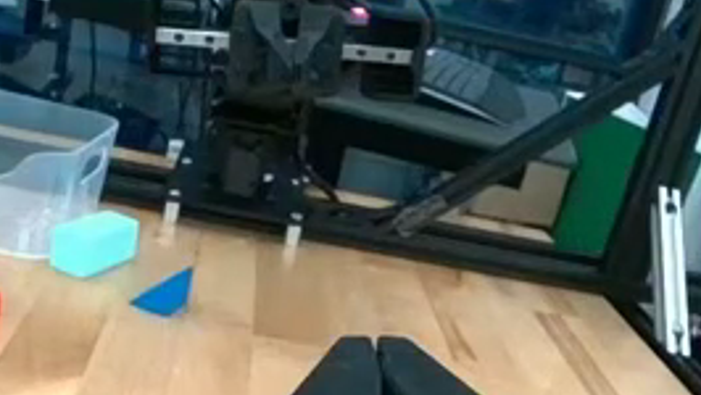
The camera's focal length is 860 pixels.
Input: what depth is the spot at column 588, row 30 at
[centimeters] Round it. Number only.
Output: 362
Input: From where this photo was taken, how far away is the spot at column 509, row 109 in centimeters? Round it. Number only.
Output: 126
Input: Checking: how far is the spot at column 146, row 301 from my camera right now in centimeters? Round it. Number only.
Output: 57
